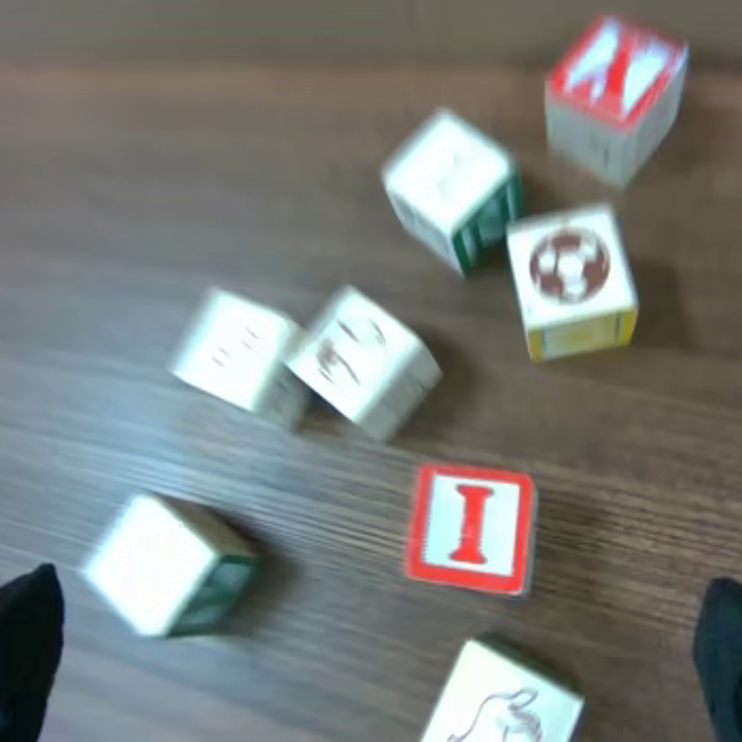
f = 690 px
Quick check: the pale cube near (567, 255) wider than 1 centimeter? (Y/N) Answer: Y
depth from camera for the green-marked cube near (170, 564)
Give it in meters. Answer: 0.198 meters
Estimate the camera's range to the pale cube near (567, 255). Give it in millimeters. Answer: 196 millimeters
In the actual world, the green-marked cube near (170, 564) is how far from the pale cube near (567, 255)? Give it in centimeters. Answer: 14.4 centimeters
